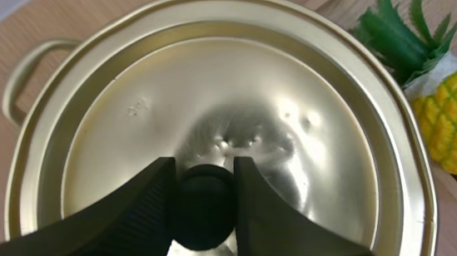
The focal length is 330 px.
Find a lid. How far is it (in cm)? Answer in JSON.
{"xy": [212, 77], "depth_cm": 15.2}
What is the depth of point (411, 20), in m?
0.196
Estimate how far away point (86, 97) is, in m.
0.149
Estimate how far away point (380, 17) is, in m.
0.180
